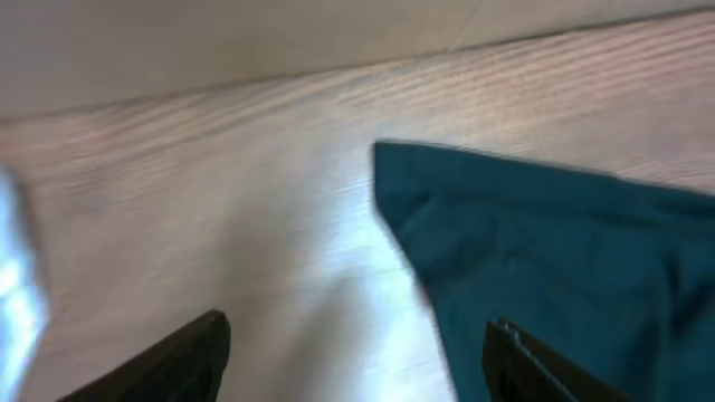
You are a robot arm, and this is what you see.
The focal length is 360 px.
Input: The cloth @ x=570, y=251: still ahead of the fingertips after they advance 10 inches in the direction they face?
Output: no
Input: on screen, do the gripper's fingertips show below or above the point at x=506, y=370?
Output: above
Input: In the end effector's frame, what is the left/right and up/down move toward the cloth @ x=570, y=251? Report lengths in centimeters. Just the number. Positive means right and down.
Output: +17.1, +9.2
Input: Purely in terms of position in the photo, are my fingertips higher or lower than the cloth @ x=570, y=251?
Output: lower
